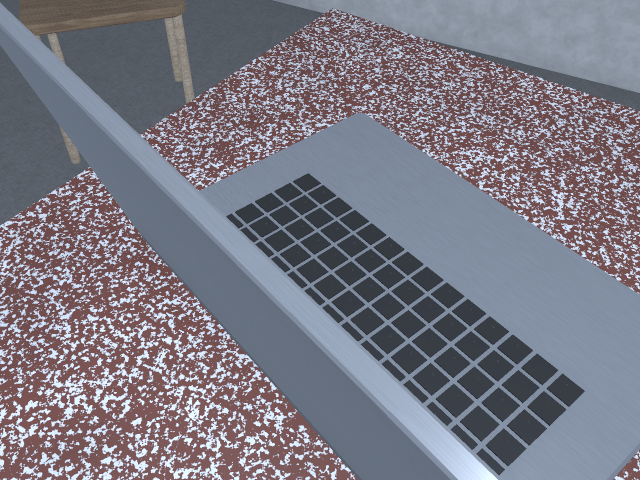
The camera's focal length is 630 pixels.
> Is the spot at pixel <533, 360> nearer to the camera than the spot at pixel <8, 205>, or the other way round?
spot at pixel <533, 360>
> Is the spot at pixel <555, 453> nearer to the camera than the laptop at <395, 284>, or the other way round?
spot at pixel <555, 453>
> Is the spot at pixel <227, 163> nearer to the camera than the spot at pixel <78, 322>, or the other way round?
spot at pixel <78, 322>
> Please tell me the depth of the spot at pixel <451, 262> as seen from the camera. Answer in inches.
17.9
> Could you estimate how far the spot at pixel <459, 240> is from the camera, in inches?
18.5
